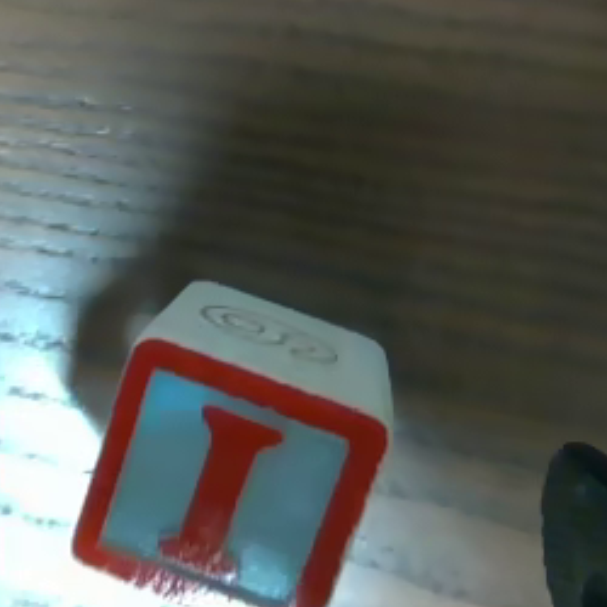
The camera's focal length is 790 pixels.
**Question:** What's the actual width across the block at (246, 440)? Use centimeters. Answer in JSON.
**Answer:** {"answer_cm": 2.9}

